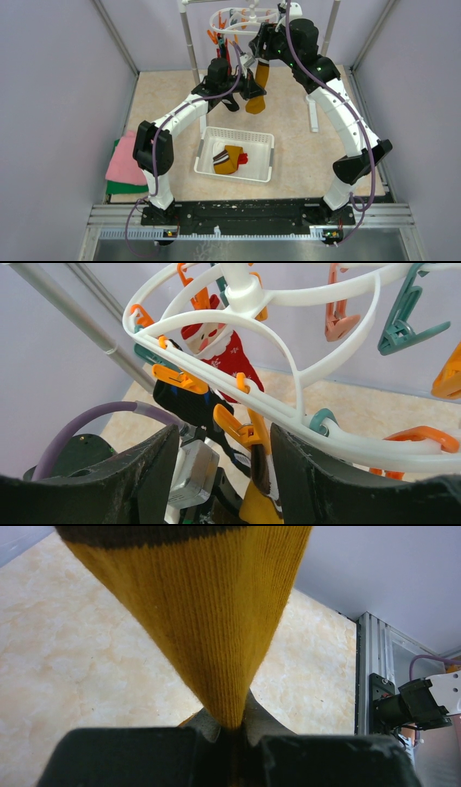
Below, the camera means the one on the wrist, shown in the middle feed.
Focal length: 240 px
how much distance between gripper fingers and the black sock at pixel (184, 399)
I need it in mm.
=> 113 millimeters.
